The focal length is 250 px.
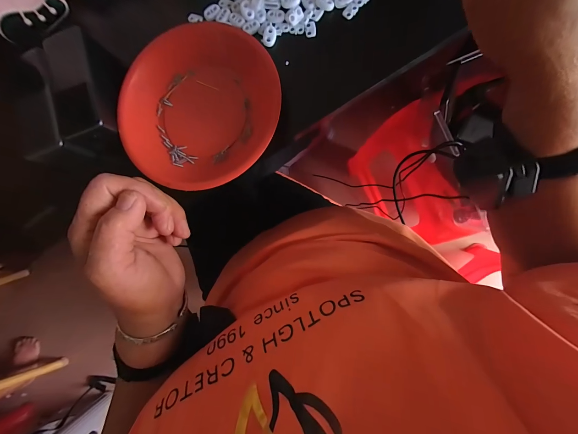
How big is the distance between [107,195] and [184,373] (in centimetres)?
14.1

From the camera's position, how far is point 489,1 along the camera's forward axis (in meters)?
0.130

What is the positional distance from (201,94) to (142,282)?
24.6cm

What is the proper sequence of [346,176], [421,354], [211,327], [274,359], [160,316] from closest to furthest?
[421,354] → [274,359] → [160,316] → [211,327] → [346,176]

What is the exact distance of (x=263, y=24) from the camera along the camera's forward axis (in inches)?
12.28

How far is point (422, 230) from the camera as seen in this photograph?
24.32 inches

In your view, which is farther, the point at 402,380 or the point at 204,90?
the point at 204,90

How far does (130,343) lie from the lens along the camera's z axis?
0.658 ft

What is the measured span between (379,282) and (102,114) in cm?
33.9

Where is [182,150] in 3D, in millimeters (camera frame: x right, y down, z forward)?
(-132, -83, 315)

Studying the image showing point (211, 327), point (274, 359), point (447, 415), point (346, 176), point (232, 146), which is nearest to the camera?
point (447, 415)

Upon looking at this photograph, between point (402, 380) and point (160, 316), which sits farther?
point (160, 316)

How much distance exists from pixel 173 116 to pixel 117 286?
0.236m

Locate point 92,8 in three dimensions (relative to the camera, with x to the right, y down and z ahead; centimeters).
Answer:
(-29.1, -30.9, 37.7)

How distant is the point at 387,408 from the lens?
0.424 feet

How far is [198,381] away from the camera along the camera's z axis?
17.9 centimetres

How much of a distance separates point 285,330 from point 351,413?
0.064 metres

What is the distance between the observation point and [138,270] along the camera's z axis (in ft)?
0.563

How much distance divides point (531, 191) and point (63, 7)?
57.1cm

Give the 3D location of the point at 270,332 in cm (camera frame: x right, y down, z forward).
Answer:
(-1.3, 8.5, 18.6)

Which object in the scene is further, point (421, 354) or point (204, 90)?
point (204, 90)

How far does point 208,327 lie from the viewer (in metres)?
0.248

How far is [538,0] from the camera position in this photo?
0.118m
